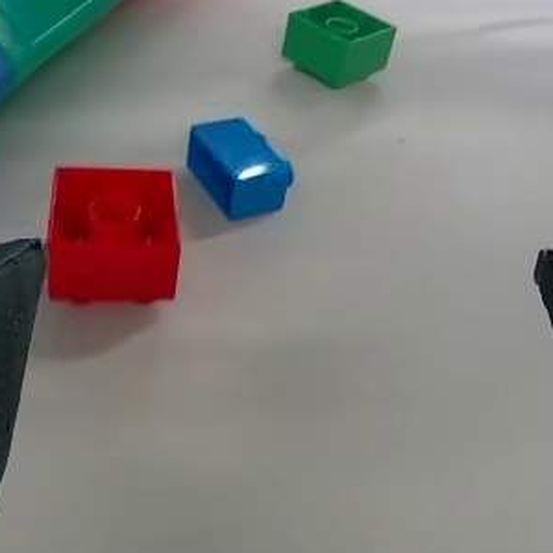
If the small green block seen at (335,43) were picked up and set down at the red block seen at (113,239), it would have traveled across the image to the left.
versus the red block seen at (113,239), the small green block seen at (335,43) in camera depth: farther
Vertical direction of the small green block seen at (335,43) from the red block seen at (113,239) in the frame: up
